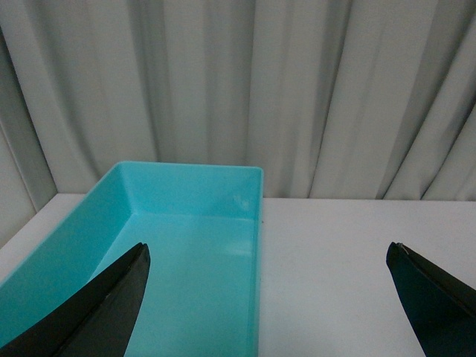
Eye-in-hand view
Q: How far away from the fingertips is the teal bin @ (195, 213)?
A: I estimate 42.9 cm.
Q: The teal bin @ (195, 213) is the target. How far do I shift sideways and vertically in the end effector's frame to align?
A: It's 8.1 cm to the left and 23.9 cm down in the gripper's frame.
